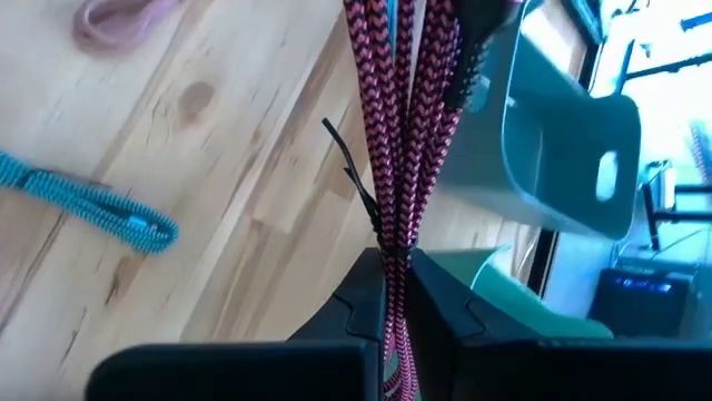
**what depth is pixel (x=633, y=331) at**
223.2 cm

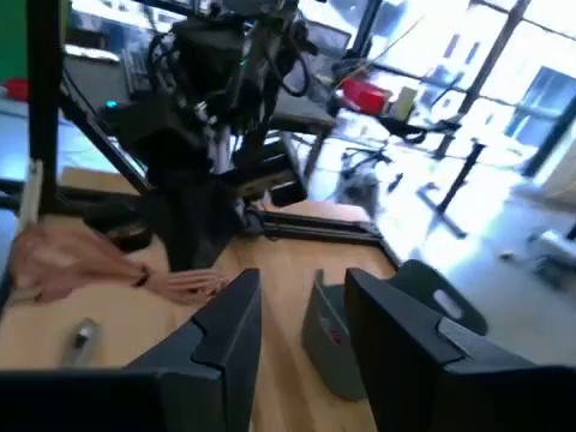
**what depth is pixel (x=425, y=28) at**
385.9 cm

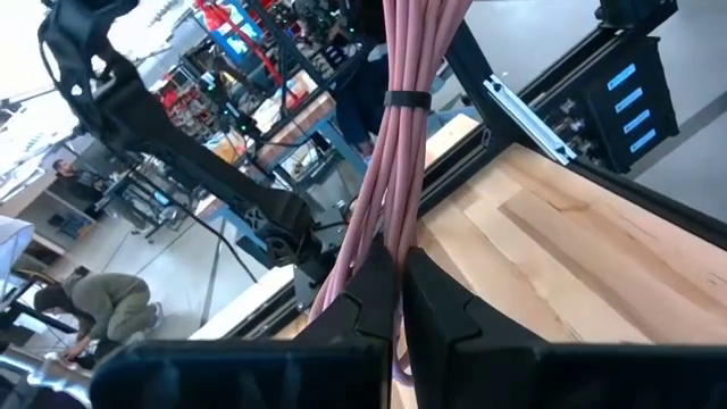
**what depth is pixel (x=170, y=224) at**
520.5 cm

